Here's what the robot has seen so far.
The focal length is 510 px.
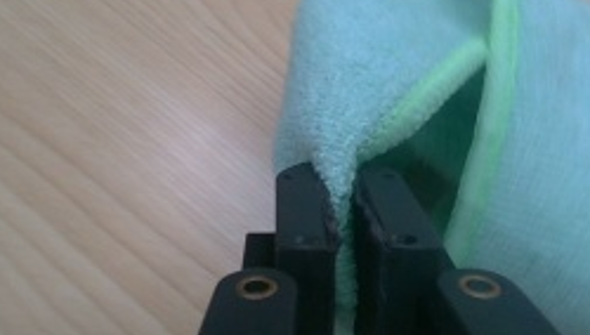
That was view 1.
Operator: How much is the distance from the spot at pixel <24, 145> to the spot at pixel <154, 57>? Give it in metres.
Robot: 0.063
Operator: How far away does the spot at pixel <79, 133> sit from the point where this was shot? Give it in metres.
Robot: 0.203
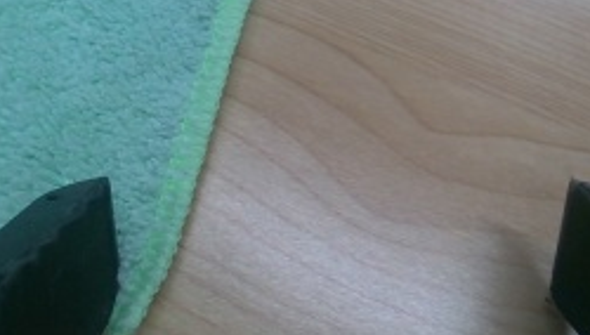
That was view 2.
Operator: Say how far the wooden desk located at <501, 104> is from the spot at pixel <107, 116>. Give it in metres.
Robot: 0.092
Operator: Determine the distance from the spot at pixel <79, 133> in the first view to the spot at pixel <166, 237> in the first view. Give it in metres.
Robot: 0.061
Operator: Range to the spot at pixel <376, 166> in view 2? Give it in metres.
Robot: 0.114
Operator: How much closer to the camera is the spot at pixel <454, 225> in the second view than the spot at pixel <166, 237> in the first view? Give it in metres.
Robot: 0.069
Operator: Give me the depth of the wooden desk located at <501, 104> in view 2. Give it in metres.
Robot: 0.122
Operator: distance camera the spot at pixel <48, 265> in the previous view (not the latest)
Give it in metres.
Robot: 0.176
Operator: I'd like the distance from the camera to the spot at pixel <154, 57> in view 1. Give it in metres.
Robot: 0.220
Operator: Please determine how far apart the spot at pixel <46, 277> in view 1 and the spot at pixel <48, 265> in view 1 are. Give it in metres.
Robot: 0.004
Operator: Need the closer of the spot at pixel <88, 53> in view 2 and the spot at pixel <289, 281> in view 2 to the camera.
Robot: spot at pixel <289, 281> in view 2
